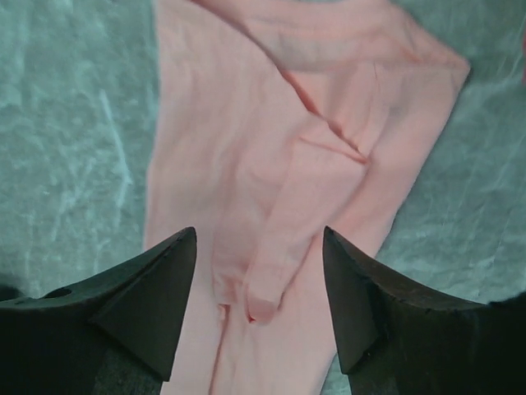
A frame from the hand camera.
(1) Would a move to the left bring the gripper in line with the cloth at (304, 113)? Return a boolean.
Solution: false
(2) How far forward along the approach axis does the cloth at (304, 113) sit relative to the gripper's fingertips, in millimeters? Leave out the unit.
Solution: 125
